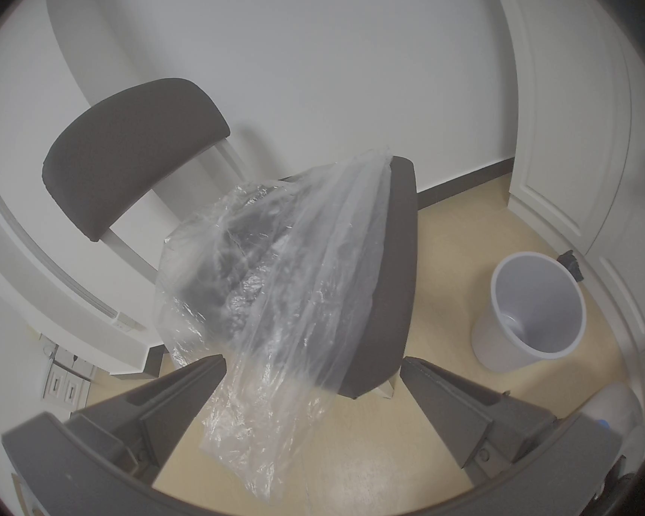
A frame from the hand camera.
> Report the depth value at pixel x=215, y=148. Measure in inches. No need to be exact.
16 inches
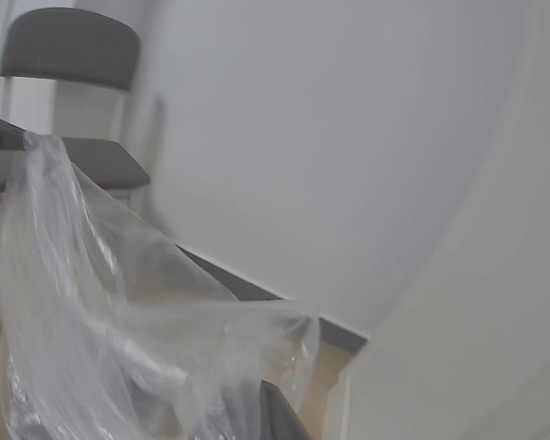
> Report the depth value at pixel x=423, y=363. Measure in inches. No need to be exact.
12 inches
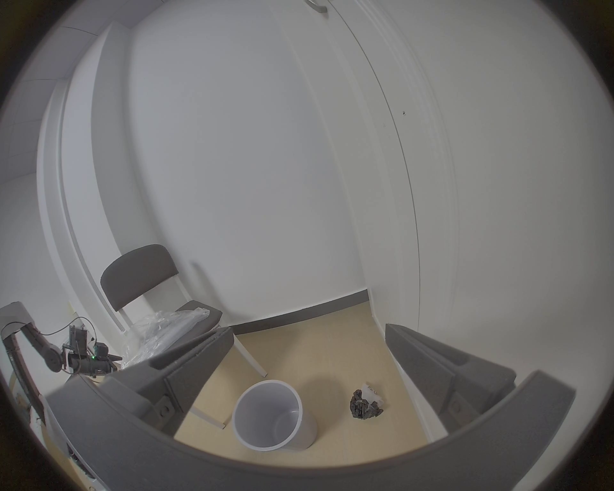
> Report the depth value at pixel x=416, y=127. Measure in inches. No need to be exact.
5 inches
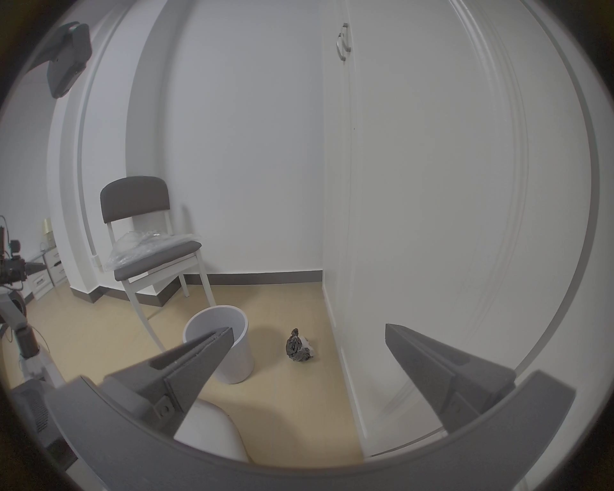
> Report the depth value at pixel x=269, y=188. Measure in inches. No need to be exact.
36 inches
